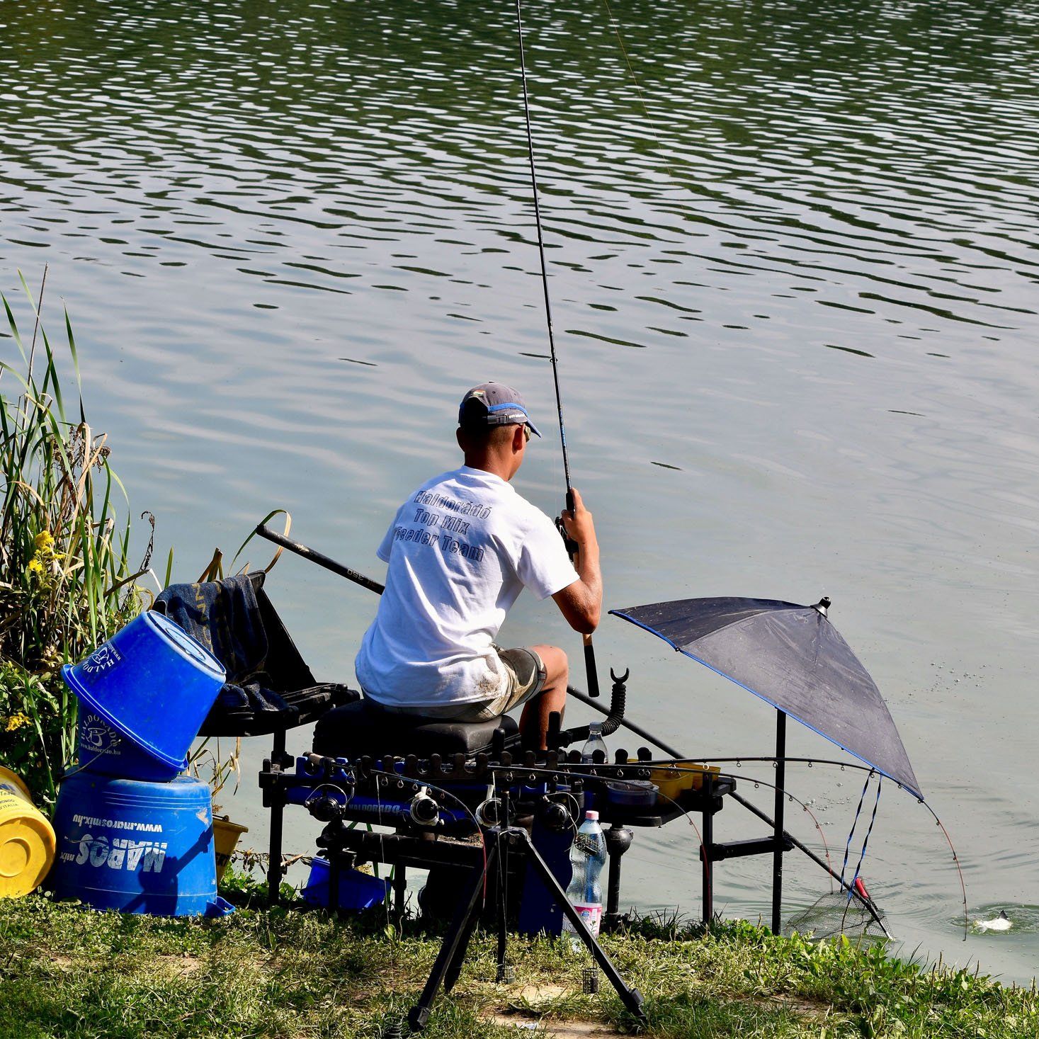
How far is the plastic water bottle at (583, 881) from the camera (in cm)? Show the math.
Edges: (594, 810), (583, 923)
Actual size ≈ 32.1 cm
Size in pixels = sqrt((594 - 583)^2 + (923 - 810)^2) = 114 px
Focal length ≈ 3330 px
Distance from the camera = focal length * actual size / size in pixels = 3330 * 32.1 / 114 = 937.7 cm
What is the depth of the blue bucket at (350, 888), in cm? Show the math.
Edges: (308, 876), (383, 902)
Actual size ≈ 23.7 cm
Size in pixels = sqrt((383 - 308)^2 + (902 - 876)^2) = 79 px
Distance from the camera = focal length * actual size / size in pixels = 3330 * 23.7 / 79 = 999.0 cm
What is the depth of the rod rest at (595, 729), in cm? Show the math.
Edges: (629, 668), (548, 749)
Actual size ≈ 35.0 cm
Size in pixels = sqrt((629 - 548)^2 + (749 - 668)^2) = 115 px
Distance from the camera = focal length * actual size / size in pixels = 3330 * 35.0 / 115 = 1013.5 cm
